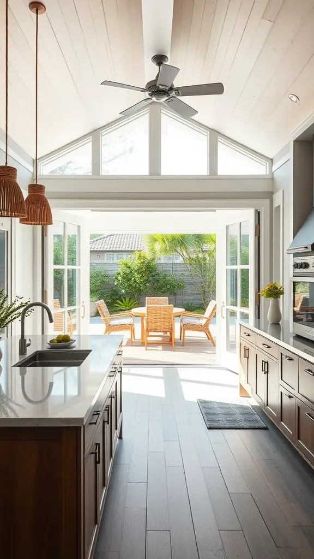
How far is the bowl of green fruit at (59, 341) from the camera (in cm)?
265.8
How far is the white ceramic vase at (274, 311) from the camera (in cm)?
383.6
